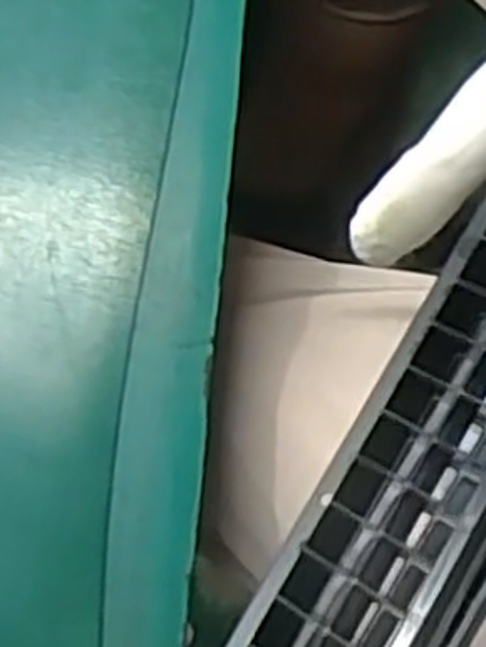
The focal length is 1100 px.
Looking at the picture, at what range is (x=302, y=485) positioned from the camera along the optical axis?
39.2 cm

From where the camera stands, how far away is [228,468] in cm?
40.8

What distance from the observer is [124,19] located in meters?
0.375

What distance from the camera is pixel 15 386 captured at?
35.9 cm

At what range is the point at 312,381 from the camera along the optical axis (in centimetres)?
40.1

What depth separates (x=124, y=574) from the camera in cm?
35.4

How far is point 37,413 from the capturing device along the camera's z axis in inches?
14.11

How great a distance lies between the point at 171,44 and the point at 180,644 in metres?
0.196

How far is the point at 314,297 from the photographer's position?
0.421m

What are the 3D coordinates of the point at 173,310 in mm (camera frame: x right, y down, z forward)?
(-23, -4, 361)

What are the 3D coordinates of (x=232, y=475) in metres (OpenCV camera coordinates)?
(-0.004, 0.054, 0.407)

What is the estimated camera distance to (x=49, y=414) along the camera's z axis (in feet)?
1.175

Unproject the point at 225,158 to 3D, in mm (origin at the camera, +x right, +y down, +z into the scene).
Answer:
(-6, -55, 365)

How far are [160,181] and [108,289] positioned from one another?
0.041 m
